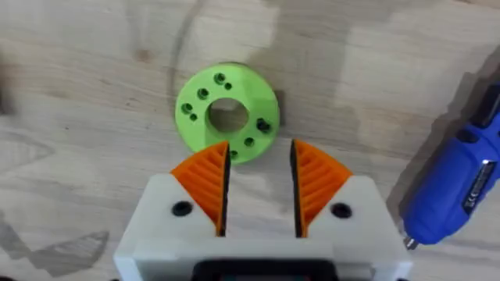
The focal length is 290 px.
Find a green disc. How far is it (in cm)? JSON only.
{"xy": [228, 80], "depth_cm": 22.9}
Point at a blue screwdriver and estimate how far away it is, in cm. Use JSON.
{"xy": [461, 178], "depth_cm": 23.3}
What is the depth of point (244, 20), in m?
0.231
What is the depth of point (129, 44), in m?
0.240
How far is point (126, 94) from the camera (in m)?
0.256
